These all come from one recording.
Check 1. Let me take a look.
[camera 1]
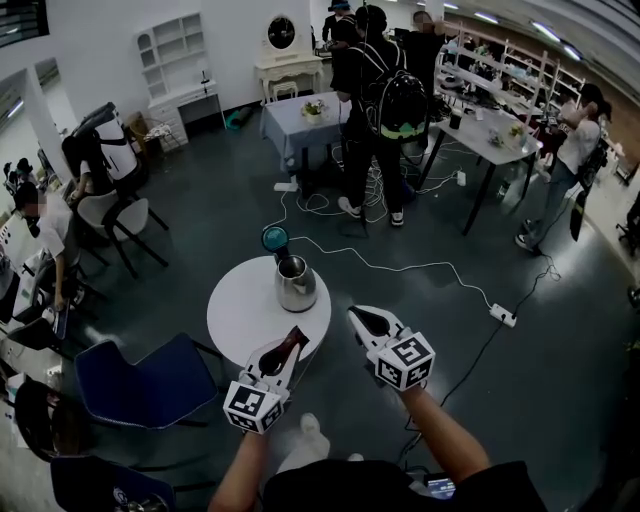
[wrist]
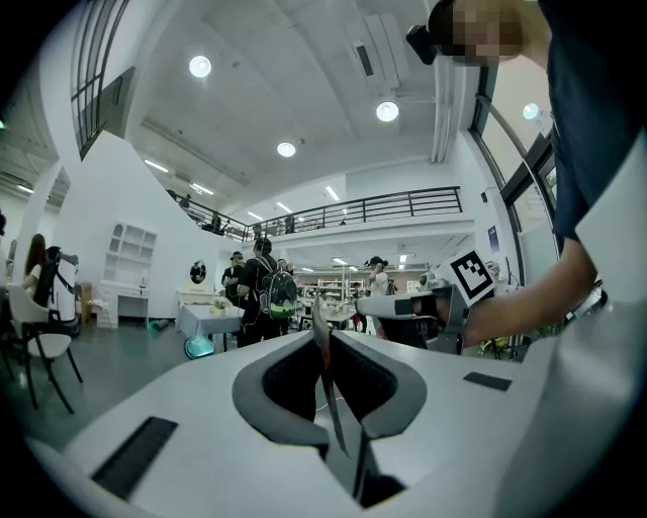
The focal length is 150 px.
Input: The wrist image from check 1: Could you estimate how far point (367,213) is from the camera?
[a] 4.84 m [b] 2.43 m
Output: a
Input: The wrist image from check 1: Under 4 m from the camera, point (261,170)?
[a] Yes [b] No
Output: b
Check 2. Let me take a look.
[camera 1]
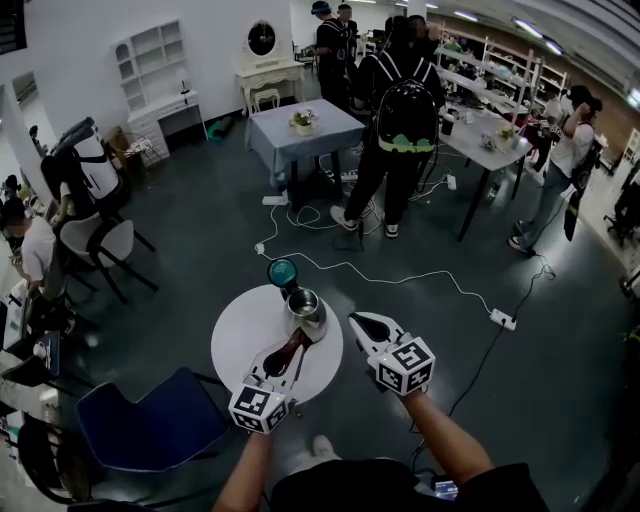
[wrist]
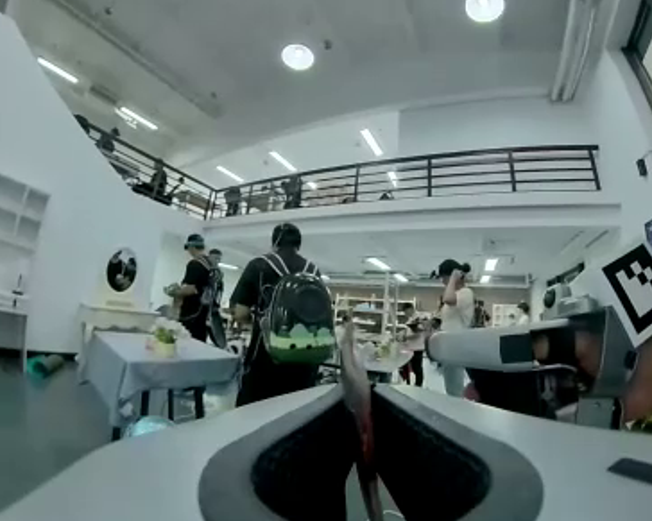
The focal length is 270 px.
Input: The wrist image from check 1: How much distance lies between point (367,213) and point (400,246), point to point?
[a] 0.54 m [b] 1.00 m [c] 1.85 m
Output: c
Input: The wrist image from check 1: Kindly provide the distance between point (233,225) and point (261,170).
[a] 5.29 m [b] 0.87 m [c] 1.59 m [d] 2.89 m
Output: d
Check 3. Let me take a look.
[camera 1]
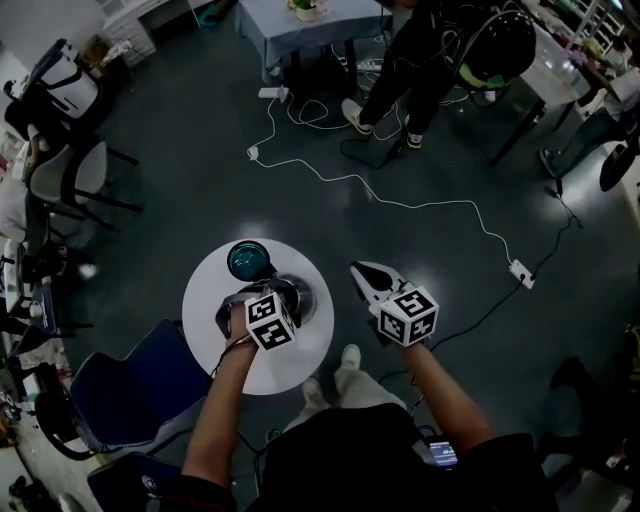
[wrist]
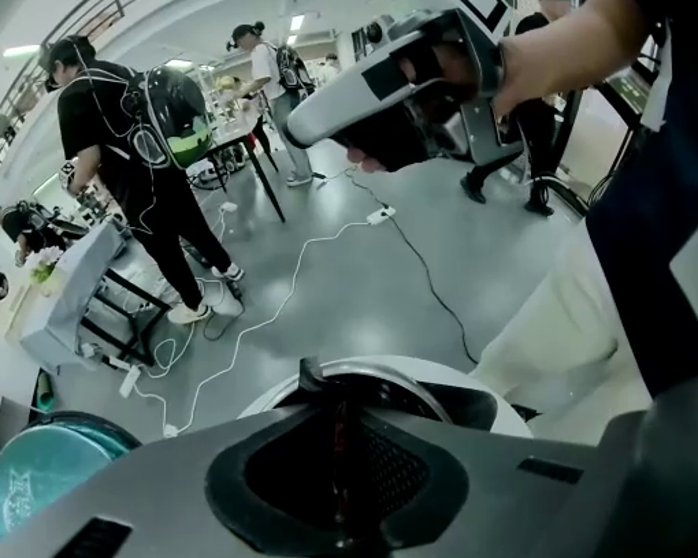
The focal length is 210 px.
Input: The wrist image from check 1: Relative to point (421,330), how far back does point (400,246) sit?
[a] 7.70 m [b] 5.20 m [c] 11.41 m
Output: b
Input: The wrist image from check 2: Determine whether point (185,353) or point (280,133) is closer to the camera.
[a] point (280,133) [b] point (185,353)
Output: b
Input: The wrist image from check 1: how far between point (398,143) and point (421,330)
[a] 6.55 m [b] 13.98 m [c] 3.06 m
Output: a
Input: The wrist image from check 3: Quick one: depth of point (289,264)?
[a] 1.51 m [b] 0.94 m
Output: a
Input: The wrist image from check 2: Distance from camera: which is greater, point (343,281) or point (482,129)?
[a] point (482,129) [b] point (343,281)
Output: b
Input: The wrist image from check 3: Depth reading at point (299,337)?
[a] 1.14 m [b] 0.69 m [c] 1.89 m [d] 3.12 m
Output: a
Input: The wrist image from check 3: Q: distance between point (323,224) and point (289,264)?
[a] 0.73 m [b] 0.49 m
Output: b
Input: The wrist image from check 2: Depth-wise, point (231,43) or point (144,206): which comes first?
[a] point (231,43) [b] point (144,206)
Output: b
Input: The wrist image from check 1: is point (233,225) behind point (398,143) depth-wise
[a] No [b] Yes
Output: b
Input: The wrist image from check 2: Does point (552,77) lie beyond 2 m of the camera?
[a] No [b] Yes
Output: b
